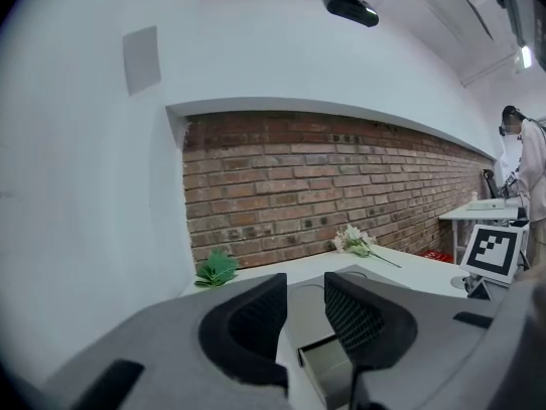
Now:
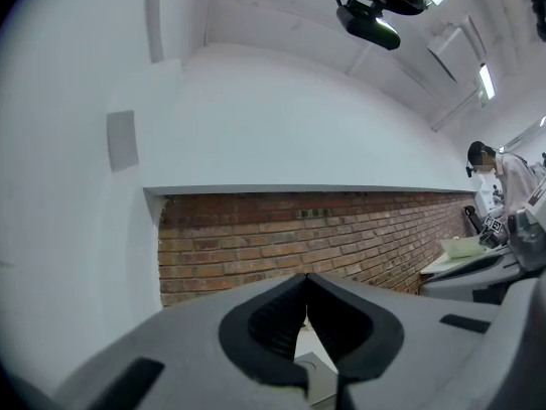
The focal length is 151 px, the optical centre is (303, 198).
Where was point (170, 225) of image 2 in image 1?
[195, 147]
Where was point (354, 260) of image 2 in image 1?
[382, 191]
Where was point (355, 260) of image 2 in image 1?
[383, 191]
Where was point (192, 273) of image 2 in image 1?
[222, 194]
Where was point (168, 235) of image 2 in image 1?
[194, 157]
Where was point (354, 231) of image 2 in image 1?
[383, 162]
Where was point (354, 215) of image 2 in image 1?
[383, 147]
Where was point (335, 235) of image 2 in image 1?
[366, 163]
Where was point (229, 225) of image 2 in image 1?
[259, 144]
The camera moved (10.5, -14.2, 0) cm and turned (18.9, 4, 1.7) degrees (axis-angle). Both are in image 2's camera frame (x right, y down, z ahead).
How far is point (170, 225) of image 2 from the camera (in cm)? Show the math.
Match in image 1: (195, 147)
Lens distortion: too large to triangulate
Estimated depth: about 55.7 cm
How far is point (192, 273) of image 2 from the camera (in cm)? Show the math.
Match in image 1: (222, 194)
Lens distortion: too large to triangulate
Estimated depth: about 52.1 cm
